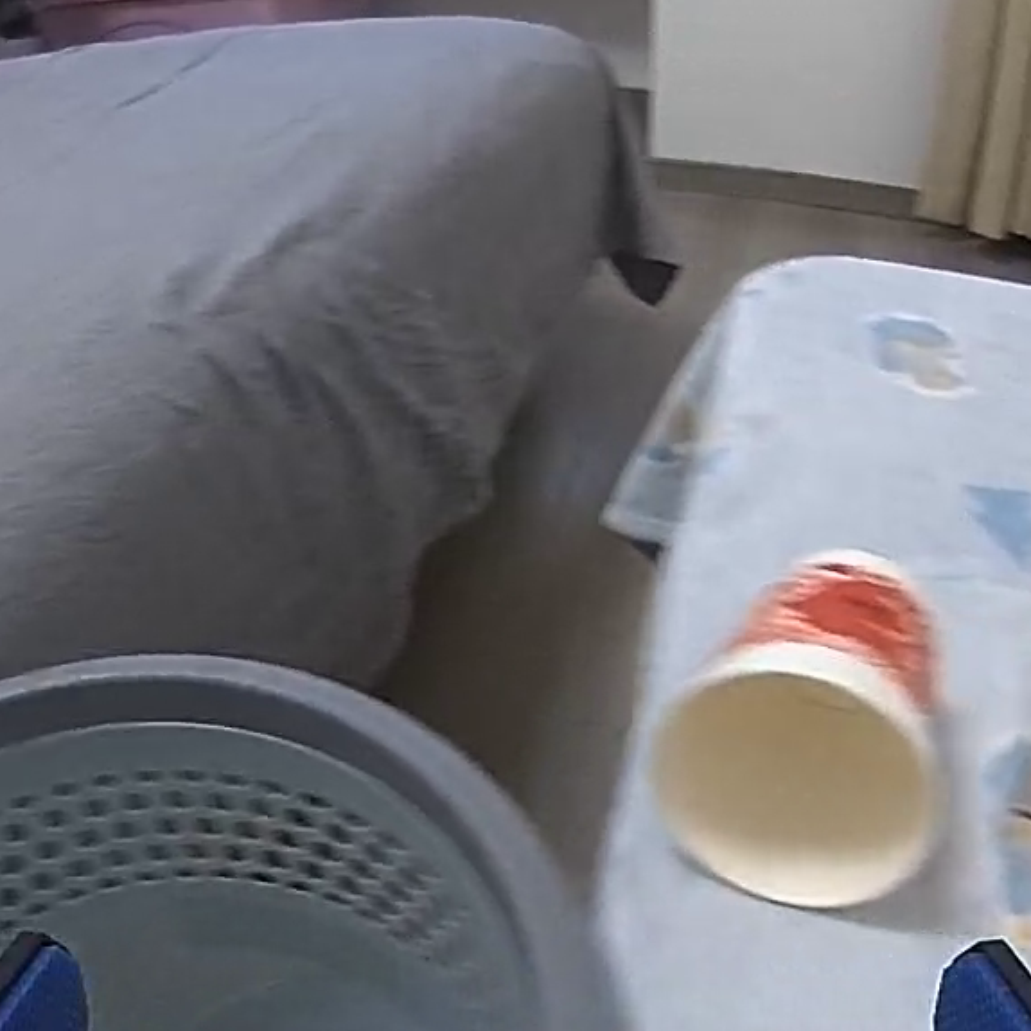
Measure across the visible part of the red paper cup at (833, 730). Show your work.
Physical size: about 6.8 cm
Endpoints: (653, 735), (937, 728)
Size in pixels = sqrt((937 - 653)^2 + (735 - 728)^2) = 284 px
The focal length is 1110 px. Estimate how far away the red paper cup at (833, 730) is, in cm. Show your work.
Depth = focal length * physical size / size in pixels = 1110 * 6.8 / 284 = 26.6 cm
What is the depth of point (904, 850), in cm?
25.3
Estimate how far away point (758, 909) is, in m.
0.27
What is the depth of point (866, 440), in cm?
44.5
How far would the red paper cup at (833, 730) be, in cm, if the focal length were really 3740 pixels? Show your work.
Depth = focal length * physical size / size in pixels = 3740 * 6.8 / 284 = 89.5 cm
